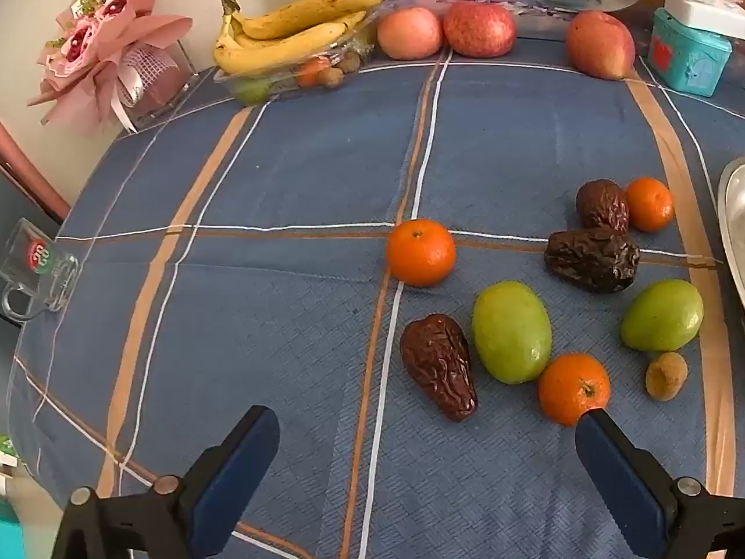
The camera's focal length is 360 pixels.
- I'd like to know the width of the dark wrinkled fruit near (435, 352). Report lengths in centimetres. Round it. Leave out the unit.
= 3
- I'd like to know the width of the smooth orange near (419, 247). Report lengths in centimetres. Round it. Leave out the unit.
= 4
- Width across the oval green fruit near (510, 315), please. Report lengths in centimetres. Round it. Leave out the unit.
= 4
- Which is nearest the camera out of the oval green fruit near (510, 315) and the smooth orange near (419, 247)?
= oval green fruit
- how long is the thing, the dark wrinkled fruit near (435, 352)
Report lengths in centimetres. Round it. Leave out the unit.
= 5
